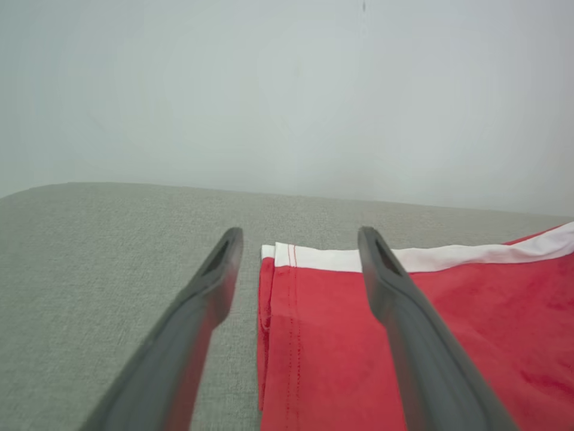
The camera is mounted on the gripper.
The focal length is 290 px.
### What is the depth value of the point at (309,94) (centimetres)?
46.5

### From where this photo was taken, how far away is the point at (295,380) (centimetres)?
15.5

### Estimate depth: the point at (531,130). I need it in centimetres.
52.4

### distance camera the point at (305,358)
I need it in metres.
0.164

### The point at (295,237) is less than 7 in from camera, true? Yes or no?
no

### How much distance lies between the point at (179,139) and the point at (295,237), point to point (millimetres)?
312

